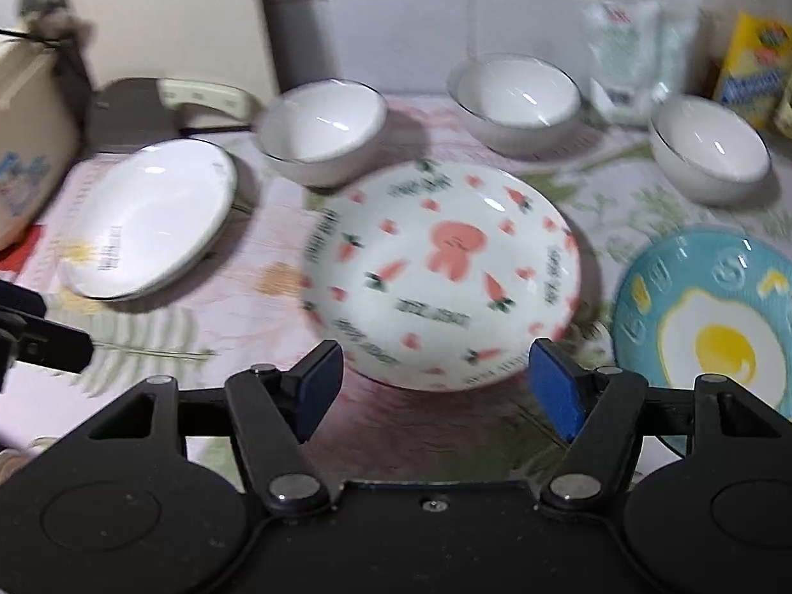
**Question:** The egg plate seen at (x=727, y=326) lands on which side, left or right, if the image is flipped top-to-bottom?
**Answer:** right

**Question:** Where would you grab the egg plate seen at (x=727, y=326), its left or right side, to pull it in toward the middle of the image?
**Answer:** left

